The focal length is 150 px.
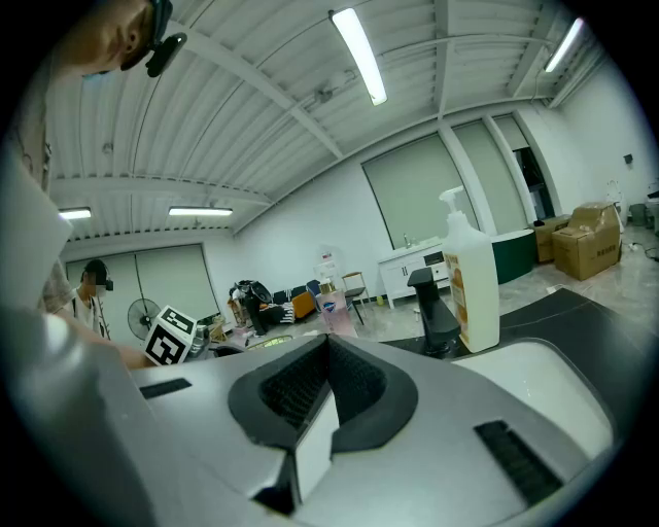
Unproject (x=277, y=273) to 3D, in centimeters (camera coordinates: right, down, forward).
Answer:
(-127.9, 31.1, 372.6)

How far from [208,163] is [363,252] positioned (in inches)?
115.62

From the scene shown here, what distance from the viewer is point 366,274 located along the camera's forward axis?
111.24 inches

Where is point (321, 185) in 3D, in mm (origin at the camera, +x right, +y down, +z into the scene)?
(-154, -1535, 3000)

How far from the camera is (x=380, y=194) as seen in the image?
259.3 cm

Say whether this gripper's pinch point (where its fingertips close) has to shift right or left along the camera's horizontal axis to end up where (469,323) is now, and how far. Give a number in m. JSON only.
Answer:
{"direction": "right", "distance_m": 0.266}

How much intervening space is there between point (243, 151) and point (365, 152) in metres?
2.114

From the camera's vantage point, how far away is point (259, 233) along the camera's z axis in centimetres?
383.3

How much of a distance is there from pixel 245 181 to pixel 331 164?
1.655 meters

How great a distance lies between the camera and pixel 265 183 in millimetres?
2874

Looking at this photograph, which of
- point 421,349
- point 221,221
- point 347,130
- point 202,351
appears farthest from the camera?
point 221,221

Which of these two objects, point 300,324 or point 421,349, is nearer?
point 421,349

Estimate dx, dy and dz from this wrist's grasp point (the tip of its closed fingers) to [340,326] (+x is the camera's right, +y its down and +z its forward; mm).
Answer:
(34, 109, 256)

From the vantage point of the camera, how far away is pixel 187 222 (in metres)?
2.947

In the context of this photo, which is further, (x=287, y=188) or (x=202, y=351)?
(x=287, y=188)

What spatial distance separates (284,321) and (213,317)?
227.8 centimetres

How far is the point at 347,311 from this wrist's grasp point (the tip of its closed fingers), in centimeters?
28.6

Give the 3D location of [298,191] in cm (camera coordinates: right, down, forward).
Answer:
(-68.8, -151.8, 323.3)

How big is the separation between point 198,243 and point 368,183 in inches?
175.50

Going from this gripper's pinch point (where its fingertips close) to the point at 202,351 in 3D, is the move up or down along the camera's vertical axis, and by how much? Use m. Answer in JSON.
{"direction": "down", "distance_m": 0.095}

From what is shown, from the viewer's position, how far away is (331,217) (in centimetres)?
299.6

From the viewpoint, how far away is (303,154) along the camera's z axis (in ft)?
7.941

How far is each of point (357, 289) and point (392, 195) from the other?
5.751 feet

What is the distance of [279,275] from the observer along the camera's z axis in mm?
3708

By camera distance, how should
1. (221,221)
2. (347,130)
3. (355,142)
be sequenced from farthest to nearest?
1. (221,221)
2. (355,142)
3. (347,130)

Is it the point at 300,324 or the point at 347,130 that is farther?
the point at 300,324

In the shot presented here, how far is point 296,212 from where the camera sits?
3.315 meters
